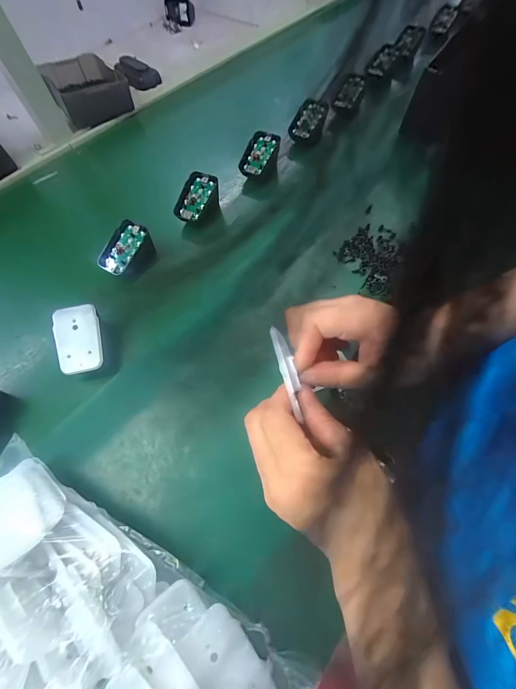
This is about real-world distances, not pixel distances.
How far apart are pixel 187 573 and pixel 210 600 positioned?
2.4cm

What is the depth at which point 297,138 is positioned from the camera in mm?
468

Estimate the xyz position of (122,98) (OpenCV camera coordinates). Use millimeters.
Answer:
(-237, -431, 512)

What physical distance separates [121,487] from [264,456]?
0.173 metres

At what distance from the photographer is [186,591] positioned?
0.212 meters

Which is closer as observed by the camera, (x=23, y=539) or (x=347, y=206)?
(x=23, y=539)

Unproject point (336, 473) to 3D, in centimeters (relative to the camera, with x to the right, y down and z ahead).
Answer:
(4.2, 7.0, 15.8)

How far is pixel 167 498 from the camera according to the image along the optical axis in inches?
10.56

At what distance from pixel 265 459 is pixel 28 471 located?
0.676 ft

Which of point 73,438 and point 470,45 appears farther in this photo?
point 470,45

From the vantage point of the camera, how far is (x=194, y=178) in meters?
0.403

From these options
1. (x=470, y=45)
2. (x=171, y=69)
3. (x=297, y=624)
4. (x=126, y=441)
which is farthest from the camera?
(x=171, y=69)

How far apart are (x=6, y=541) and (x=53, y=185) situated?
0.503m

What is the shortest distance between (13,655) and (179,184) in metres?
0.820

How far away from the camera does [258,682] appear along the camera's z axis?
7.59 inches

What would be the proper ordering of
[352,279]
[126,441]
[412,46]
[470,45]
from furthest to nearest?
1. [412,46]
2. [470,45]
3. [352,279]
4. [126,441]

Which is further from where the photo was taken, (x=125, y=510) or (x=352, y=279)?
(x=352, y=279)

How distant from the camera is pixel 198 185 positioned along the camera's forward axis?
401 mm

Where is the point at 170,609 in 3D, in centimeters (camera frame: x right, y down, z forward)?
(-6.0, 18.3, 20.2)

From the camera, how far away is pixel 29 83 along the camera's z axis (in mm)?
422

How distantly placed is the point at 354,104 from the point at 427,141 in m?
0.142

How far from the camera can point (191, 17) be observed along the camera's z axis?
0.741 meters

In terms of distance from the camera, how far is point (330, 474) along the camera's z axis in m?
0.157
